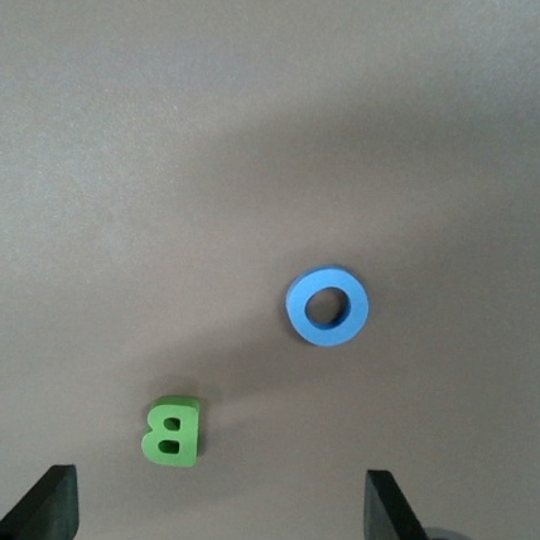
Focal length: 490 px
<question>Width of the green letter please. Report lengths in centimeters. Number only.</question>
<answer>2.1</answer>
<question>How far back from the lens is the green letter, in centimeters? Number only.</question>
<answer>21.9</answer>
